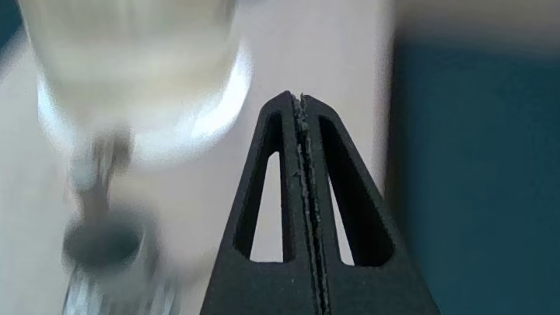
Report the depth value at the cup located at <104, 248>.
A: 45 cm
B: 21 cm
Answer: A
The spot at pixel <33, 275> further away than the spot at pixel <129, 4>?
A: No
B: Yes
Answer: B
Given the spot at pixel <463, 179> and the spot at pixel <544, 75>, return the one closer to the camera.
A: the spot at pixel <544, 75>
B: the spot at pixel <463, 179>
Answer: B
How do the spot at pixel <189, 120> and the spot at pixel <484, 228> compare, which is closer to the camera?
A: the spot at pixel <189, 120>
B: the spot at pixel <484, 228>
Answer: A
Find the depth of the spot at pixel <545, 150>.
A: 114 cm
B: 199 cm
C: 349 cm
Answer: A
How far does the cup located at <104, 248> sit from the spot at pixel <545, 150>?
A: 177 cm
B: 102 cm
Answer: B
